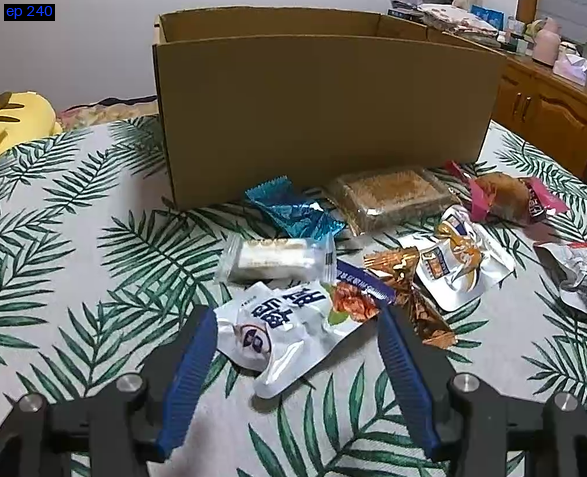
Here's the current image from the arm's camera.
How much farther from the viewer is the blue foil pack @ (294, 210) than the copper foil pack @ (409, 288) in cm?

approx. 5.5cm

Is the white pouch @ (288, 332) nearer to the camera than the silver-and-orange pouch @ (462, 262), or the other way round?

the white pouch

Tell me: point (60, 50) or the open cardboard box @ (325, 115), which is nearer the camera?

the open cardboard box @ (325, 115)

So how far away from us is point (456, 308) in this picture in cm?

approx. 19.6cm

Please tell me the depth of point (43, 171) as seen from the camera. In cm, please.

approx. 29.5cm

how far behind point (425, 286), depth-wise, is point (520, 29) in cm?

approx. 116.4cm

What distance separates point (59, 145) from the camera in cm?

approx. 33.4cm

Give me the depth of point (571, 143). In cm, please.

approx. 104.5cm

